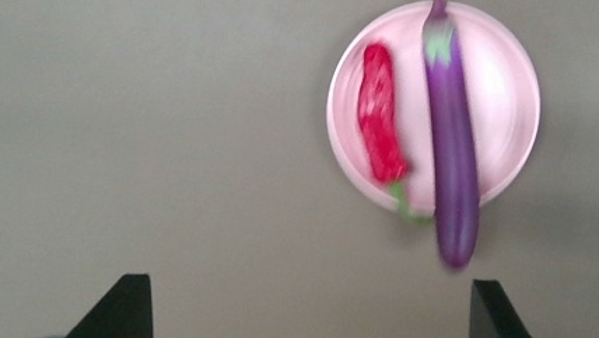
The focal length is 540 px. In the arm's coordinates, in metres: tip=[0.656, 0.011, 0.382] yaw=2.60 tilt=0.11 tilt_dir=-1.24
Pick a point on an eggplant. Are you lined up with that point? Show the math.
Eggplant: pixel (458, 198)
Where the gripper would land: (367, 161)
Offset right in the picture ≈ 0.083 m
Offset up in the picture ≈ -0.027 m
Picture right, in the arm's axes = (cos(yaw), sin(yaw)) = (cos(2.60), sin(2.60)) = (-0.857, 0.516)
Picture up, in the arm's axes = (-sin(yaw), cos(yaw)) = (-0.516, -0.857)
Move = offset right * picture right + offset up * picture up = 0.083 * (-0.857, 0.516) + (-0.027) * (-0.516, -0.857) = (-0.057, 0.066) m
Target = tip + move = (0.656, 0.011) + (-0.057, 0.066) = (0.599, 0.077) m
Distance to move = sqrt((-0.057)^2 + 0.066^2) = 0.087 m
Lined up (within 0.02 m)? 0.087 >= 0.02, so no
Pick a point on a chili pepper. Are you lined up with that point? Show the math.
Chili pepper: pixel (389, 166)
Where the gripper would land: (367, 161)
Offset right in the picture ≈ 0.023 m
Offset up in the picture ≈ -0.003 m
Picture right, in the arm's axes = (cos(yaw), sin(yaw)) = (cos(2.60), sin(2.60)) = (-0.857, 0.516)
Picture up, in the arm's axes = (-sin(yaw), cos(yaw)) = (-0.516, -0.857)
Move = offset right * picture right + offset up * picture up = 0.023 * (-0.857, 0.516) + (-0.003) * (-0.516, -0.857) = (-0.018, 0.014) m
Target = tip + move = (0.656, 0.011) + (-0.018, 0.014) = (0.638, 0.025) m
Distance to move = sqrt((-0.018)^2 + 0.014^2) = 0.023 m
Lined up (within 0.02 m)? 0.023 >= 0.02, so no
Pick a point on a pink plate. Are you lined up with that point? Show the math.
Pink plate: pixel (501, 79)
Where the gripper would land: (367, 161)
Offset right in the picture ≈ 0.132 m
Offset up in the picture ≈ 0.078 m
Picture right, in the arm's axes = (cos(yaw), sin(yaw)) = (cos(2.60), sin(2.60)) = (-0.857, 0.516)
Picture up, in the arm's axes = (-sin(yaw), cos(yaw)) = (-0.516, -0.857)
Move = offset right * picture right + offset up * picture up = 0.132 * (-0.857, 0.516) + 0.078 * (-0.516, -0.857) = (-0.153, 0.001) m
Target = tip + move = (0.656, 0.011) + (-0.153, 0.001) = (0.503, 0.012) m
Distance to move = sqrt((-0.153)^2 + 0.001^2) = 0.153 m
Lined up (within 0.02 m)? 0.153 >= 0.02, so no
